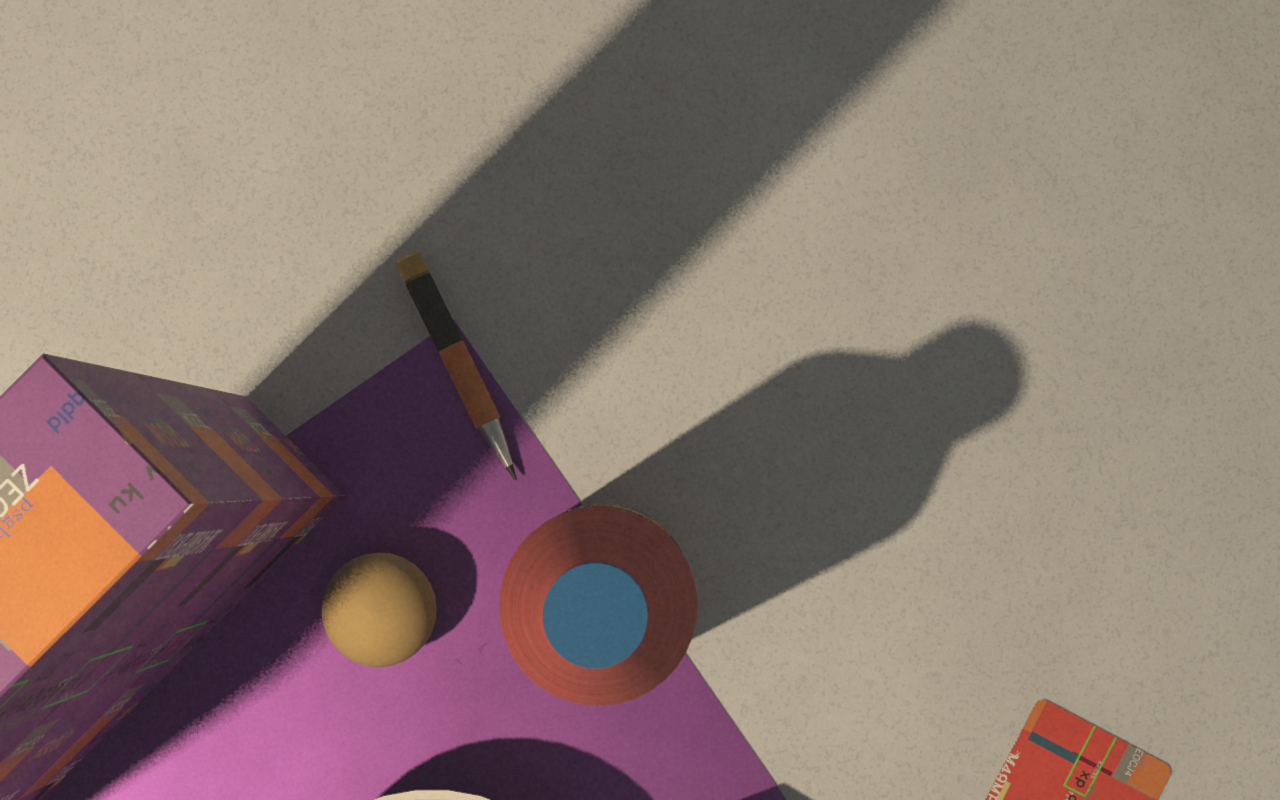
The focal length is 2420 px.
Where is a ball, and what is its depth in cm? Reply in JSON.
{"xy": [378, 610], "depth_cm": 82.3}
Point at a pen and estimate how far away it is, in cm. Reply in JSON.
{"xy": [454, 354], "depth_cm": 85.6}
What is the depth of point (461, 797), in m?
0.814
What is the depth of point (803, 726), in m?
0.862
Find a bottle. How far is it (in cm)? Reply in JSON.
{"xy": [598, 605], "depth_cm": 68.8}
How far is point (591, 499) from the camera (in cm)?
86.5
